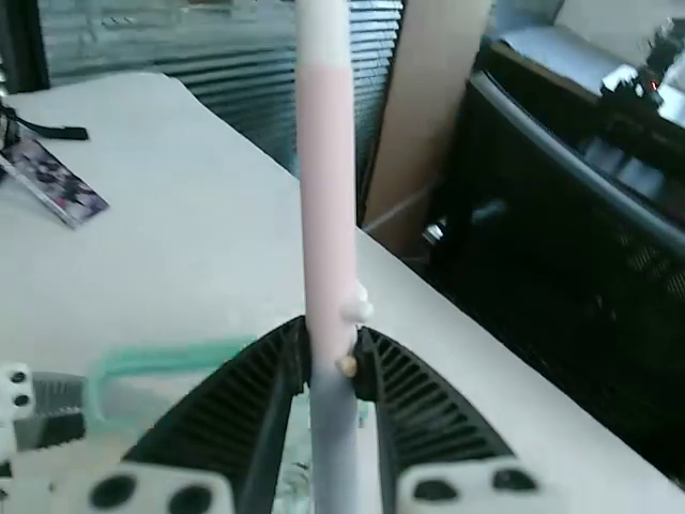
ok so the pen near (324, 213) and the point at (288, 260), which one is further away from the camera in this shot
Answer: the point at (288, 260)
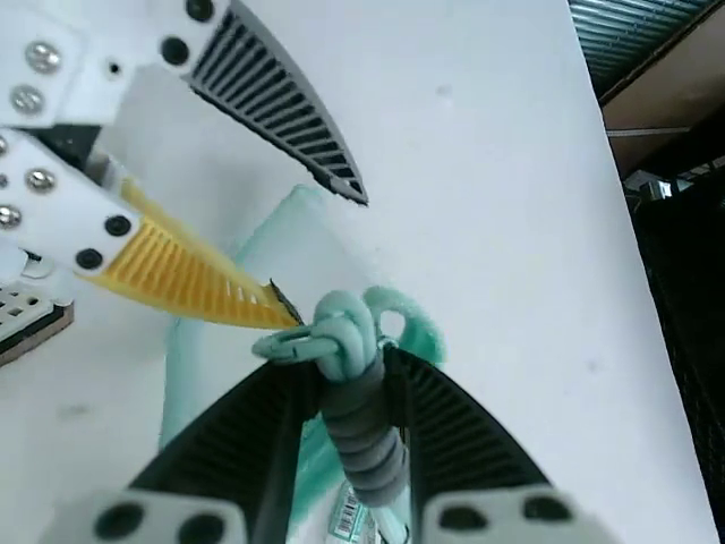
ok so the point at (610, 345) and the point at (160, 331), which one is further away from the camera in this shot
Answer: the point at (610, 345)
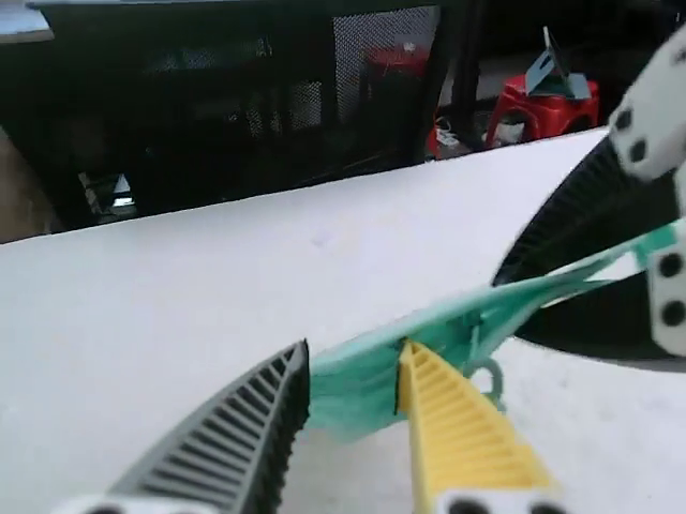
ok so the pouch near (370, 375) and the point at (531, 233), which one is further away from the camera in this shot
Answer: the point at (531, 233)
